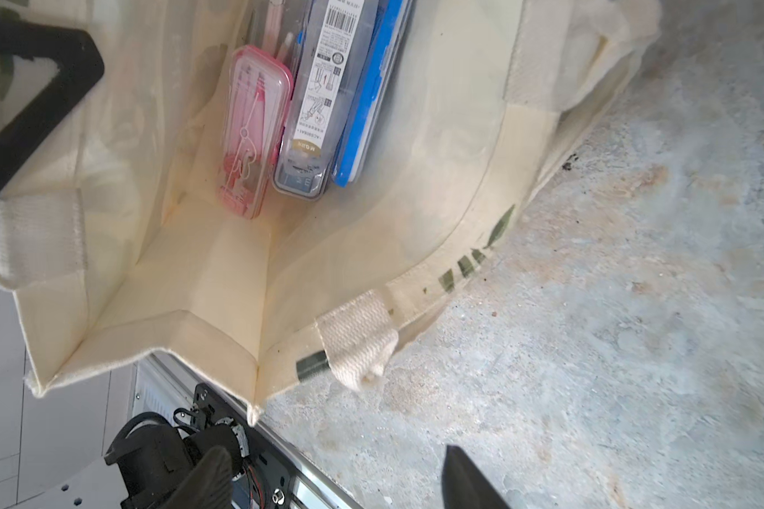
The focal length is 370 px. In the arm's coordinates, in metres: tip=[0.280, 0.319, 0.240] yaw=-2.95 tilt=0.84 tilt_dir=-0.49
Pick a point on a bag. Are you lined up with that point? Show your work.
Bag: pixel (134, 271)
Going straight down, the gripper lands at: (542, 332)
Gap right in the picture ≈ -0.192 m
Gap up in the picture ≈ 0.039 m
Picture right, in the arm's axes = (cos(yaw), sin(yaw)) = (cos(-2.95), sin(-2.95)) = (-0.982, -0.190)
Picture up, in the arm's axes = (-sin(yaw), cos(yaw)) = (0.190, -0.982)
Move = gap right * picture right + gap up * picture up = -0.192 * (-0.982, -0.190) + 0.039 * (0.190, -0.982) = (0.196, -0.002) m
Goal = tip + move = (0.280, 0.319) + (0.196, -0.002) = (0.476, 0.317) m
Distance to move = sqrt(0.196^2 + (-0.002)^2) = 0.196 m
Lined up (within 0.02 m)? 0.196 >= 0.02, so no
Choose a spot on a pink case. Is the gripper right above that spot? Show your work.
Pink case: pixel (260, 80)
Going straight down, the gripper lands at: (542, 332)
Gap right in the picture ≈ -0.181 m
Gap up in the picture ≈ 0.183 m
Picture right, in the arm's axes = (cos(yaw), sin(yaw)) = (cos(-2.95), sin(-2.95)) = (-0.982, -0.190)
Picture up, in the arm's axes = (-sin(yaw), cos(yaw)) = (0.190, -0.982)
Move = gap right * picture right + gap up * picture up = -0.181 * (-0.982, -0.190) + 0.183 * (0.190, -0.982) = (0.213, -0.145) m
Goal = tip + move = (0.280, 0.319) + (0.213, -0.145) = (0.493, 0.174) m
Distance to move = sqrt(0.213^2 + (-0.145)^2) = 0.258 m
Lined up (within 0.02 m)? 0.258 >= 0.02, so no
